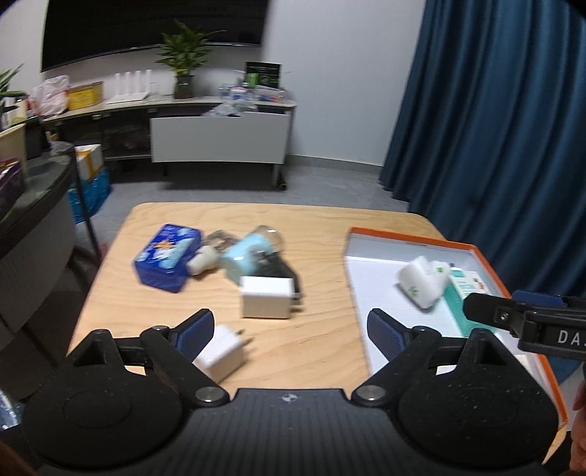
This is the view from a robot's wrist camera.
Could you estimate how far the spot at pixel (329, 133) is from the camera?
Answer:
Approximately 161.3 cm.
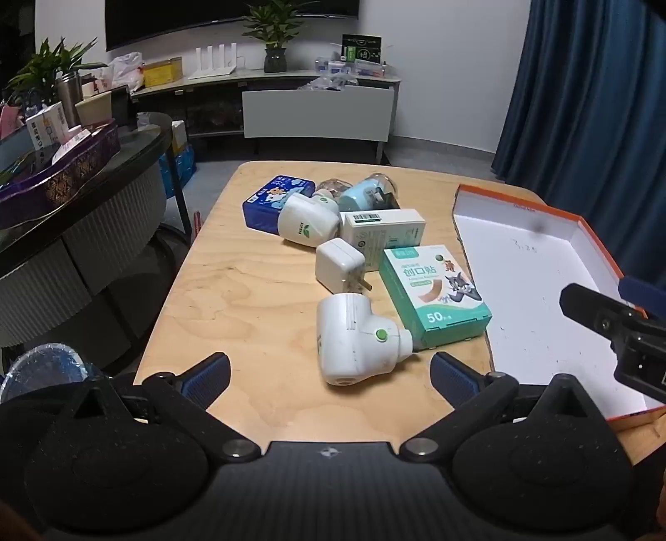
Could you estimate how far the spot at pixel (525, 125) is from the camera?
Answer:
Approximately 118.4 cm.
